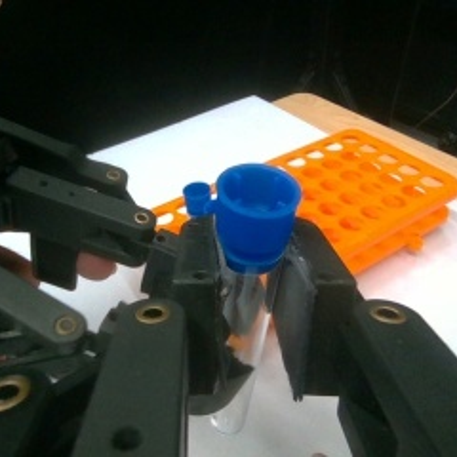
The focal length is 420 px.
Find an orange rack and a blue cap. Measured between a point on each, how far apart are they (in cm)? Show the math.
Orange rack: pixel (377, 195), depth ~ 32.6 cm
Blue cap: pixel (258, 238), depth ~ 7.4 cm
Offset in the image plane ~ 13.0 cm
Depth offset = 32.6 - 7.4 = 25.2 cm
Straight-line distance = sqrt(offset in the image plane**2 + depth offset**2) = sqrt(13.0**2 + 25.2**2) = 28.4 cm
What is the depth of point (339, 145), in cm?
39.2
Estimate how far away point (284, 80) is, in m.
1.549
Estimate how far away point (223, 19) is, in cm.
123.3
